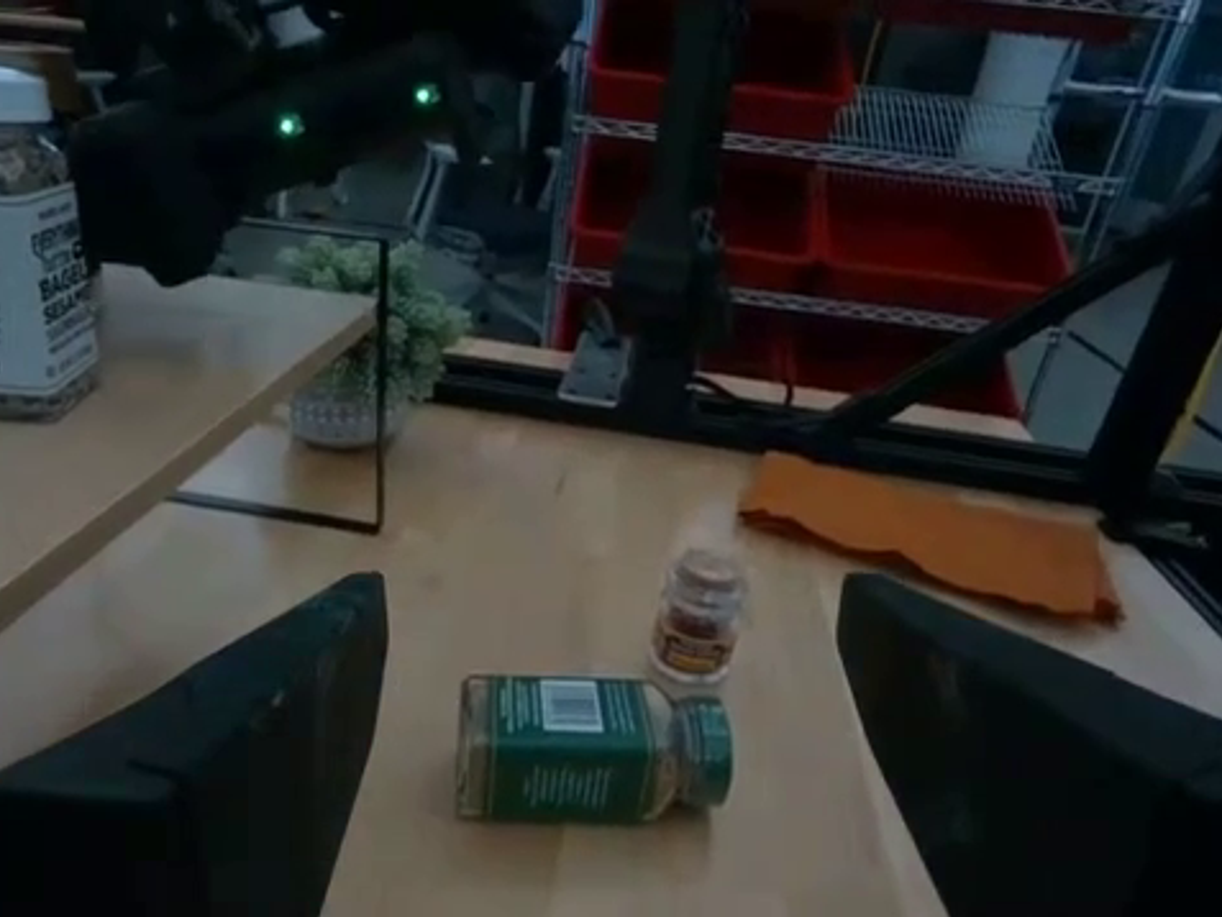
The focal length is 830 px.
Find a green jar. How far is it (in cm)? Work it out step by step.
Pixel: (582, 751)
Edge pixels: (460, 747), (731, 753)
Size in pixels = sqrt((731 - 460)^2 + (753 - 747)^2) = 271 px
Real size ≈ 10.5 cm
Depth = focal length * real size / size in pixels = 830 * 10.5 / 271 = 32.2 cm
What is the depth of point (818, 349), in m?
1.973
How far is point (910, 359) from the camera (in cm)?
195.0
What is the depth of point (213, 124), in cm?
32.9
